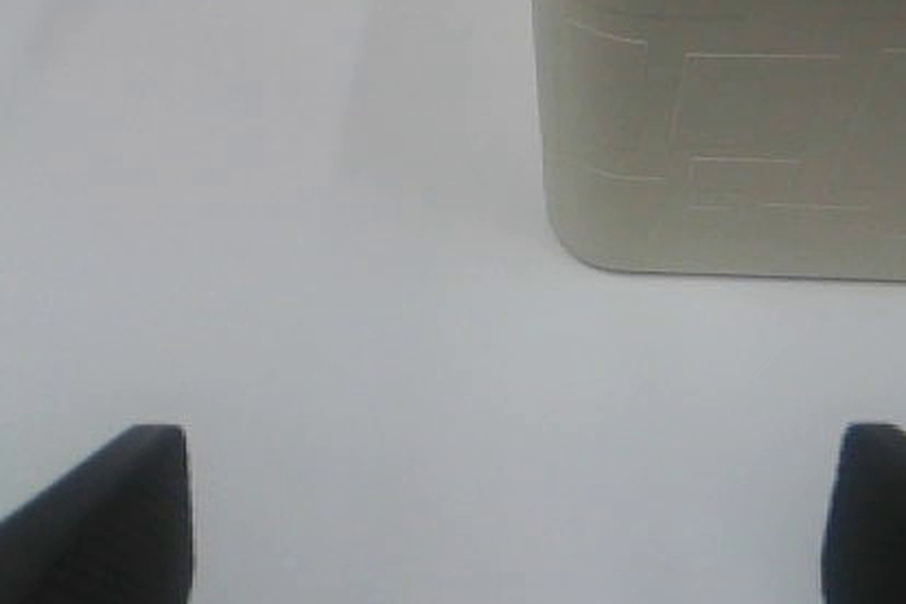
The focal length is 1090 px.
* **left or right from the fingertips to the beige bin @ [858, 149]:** Right.
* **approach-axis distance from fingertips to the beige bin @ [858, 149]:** 24 centimeters.
